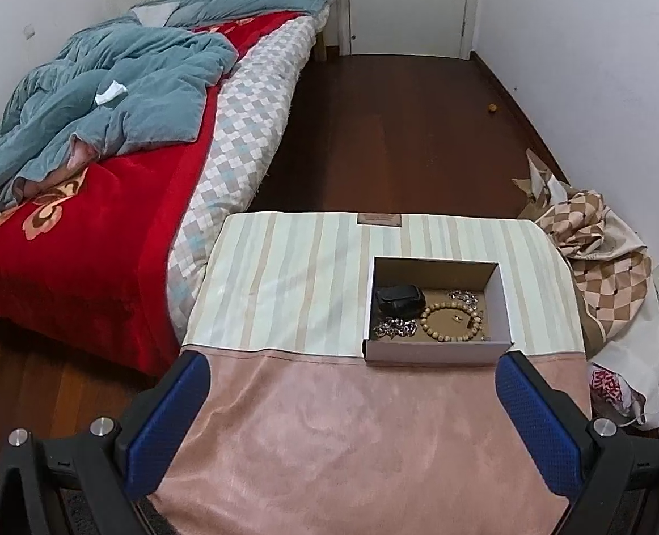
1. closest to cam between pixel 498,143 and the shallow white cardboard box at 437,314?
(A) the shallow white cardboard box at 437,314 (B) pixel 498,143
A
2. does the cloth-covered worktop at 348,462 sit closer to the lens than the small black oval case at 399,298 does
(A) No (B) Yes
B
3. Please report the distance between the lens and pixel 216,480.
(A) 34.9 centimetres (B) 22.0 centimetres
A
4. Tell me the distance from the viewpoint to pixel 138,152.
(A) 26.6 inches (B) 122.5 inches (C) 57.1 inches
A
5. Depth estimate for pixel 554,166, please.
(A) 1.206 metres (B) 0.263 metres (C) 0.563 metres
A
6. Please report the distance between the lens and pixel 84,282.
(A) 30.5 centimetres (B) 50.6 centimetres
B
